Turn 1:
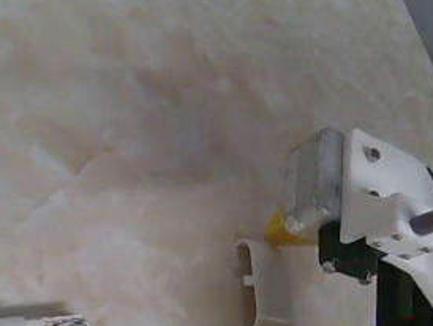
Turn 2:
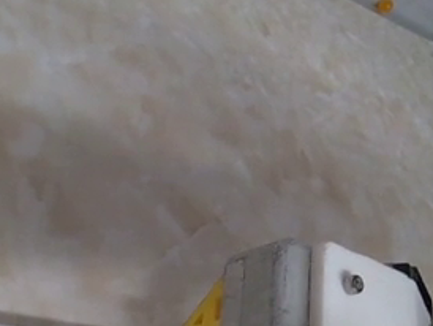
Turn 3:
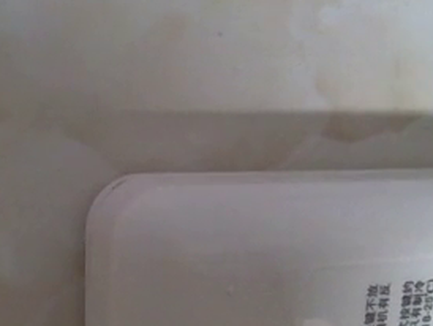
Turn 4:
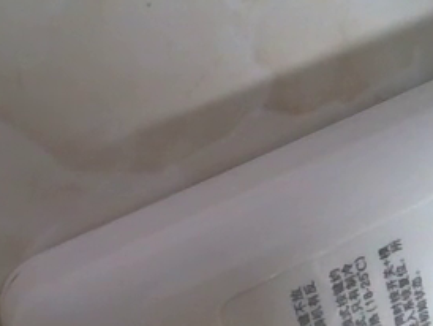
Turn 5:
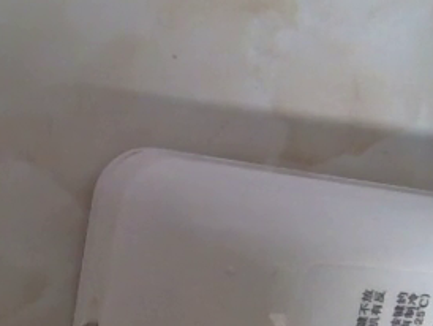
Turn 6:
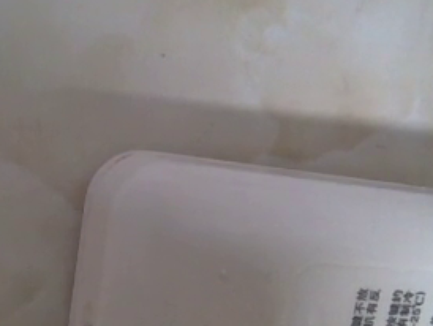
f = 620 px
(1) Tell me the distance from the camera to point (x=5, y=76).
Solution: Around 8.4 centimetres.
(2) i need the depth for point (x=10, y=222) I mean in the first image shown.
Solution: Around 26.5 centimetres.
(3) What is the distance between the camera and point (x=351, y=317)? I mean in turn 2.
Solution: Around 17.0 centimetres.
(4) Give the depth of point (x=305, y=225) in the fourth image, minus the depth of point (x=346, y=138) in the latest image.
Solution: -2.5 centimetres.
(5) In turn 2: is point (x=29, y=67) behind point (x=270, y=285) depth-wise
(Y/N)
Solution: Y.
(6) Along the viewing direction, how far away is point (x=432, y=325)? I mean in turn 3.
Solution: Around 9.7 centimetres.
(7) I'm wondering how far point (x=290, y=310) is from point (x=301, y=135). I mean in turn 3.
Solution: Around 3.1 centimetres.
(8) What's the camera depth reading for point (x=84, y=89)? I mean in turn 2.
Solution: Around 34.0 centimetres.
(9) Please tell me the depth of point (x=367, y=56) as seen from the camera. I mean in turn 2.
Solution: Around 62.8 centimetres.
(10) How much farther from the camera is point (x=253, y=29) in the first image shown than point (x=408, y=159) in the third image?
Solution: 36.5 centimetres.
